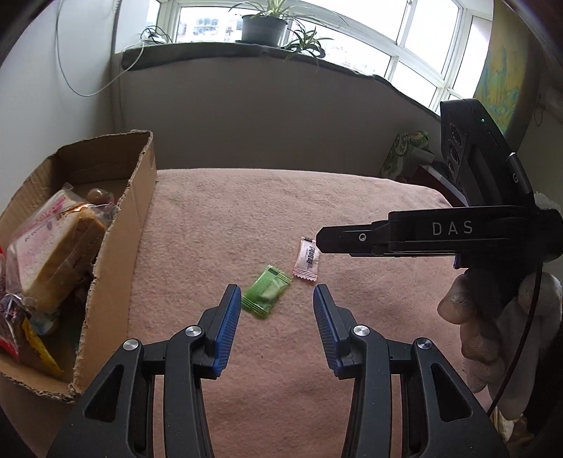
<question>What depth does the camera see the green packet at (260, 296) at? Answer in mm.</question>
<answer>Approximately 163 millimeters.</answer>
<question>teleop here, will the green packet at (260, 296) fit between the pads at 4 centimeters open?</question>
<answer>Yes</answer>
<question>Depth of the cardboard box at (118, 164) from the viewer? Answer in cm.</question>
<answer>The cardboard box at (118, 164) sits about 21.0 centimeters away.</answer>
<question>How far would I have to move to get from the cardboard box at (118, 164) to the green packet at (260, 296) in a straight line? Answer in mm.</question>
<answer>Estimated: 238 millimeters.</answer>
